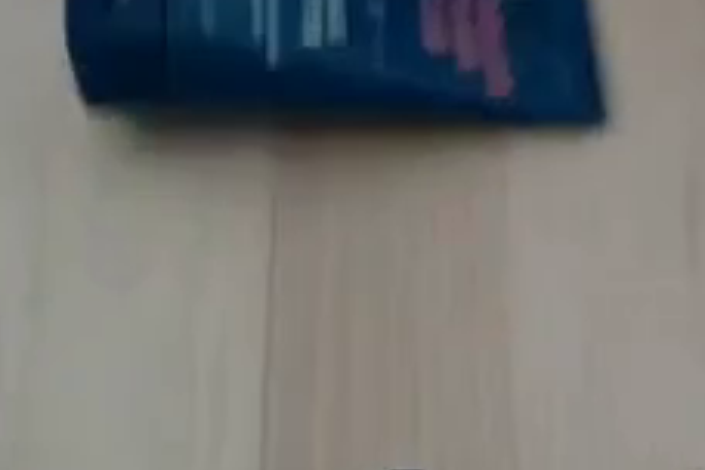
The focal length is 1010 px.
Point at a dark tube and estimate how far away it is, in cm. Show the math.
Location: (335, 38)
Endpoints: (70, 60), (591, 34)
Apparent size = sqrt((591 - 70)^2 + (60 - 34)^2) = 522 px
Real size: about 10.2 cm
Depth = focal length * real size / apparent size = 1010 * 10.2 / 522 = 19.7 cm
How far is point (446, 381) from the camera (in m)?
0.186
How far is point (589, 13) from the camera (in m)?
0.208
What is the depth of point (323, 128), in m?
0.207
